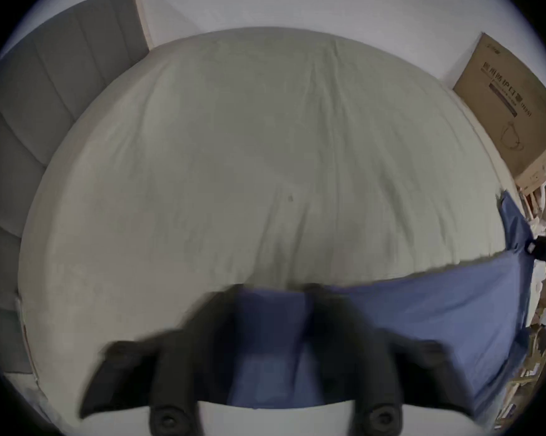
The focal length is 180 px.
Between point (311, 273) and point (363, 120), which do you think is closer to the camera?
point (311, 273)

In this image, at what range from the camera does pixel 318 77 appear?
210 millimetres

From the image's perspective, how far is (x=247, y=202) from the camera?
0.131 m

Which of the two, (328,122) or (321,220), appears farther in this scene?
(328,122)

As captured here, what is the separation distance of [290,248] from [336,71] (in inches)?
12.23

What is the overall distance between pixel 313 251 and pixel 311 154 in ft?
0.279

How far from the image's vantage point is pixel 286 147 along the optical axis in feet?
0.496

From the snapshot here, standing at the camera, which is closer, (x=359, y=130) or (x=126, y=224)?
(x=126, y=224)

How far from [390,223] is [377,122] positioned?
0.441 ft

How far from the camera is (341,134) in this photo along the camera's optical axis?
6.37 inches

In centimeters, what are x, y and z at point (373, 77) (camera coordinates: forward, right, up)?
(23.8, 19.6, 27.5)

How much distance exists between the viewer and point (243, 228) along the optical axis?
0.406 ft

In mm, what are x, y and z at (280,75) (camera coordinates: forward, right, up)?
(207, 11, 211)

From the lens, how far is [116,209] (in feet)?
0.407

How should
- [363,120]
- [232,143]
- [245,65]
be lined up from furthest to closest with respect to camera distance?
[245,65] → [363,120] → [232,143]

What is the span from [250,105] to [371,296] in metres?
0.221

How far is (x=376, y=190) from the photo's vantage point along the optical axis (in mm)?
139

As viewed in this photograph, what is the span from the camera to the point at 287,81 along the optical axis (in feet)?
0.655

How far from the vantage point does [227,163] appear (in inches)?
5.61

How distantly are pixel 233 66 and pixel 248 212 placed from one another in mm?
271

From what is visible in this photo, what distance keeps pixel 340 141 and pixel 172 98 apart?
22.7 centimetres

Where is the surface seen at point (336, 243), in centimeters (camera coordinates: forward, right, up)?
(12.2, 4.5, -1.8)

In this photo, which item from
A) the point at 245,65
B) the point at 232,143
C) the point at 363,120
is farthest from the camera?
the point at 245,65
